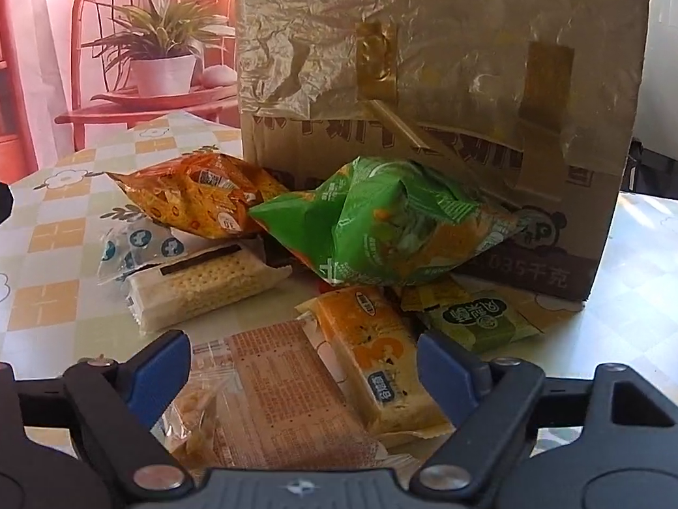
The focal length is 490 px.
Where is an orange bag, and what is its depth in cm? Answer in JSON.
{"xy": [200, 194], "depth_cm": 31.3}
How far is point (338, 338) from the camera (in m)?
0.253
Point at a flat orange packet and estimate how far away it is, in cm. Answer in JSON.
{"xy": [285, 401], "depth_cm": 18.9}
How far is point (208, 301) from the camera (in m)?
0.309
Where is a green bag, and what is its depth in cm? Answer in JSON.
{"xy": [383, 231], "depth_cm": 22.6}
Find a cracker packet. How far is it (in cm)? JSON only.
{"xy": [200, 286], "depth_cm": 30.6}
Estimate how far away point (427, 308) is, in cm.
27.9
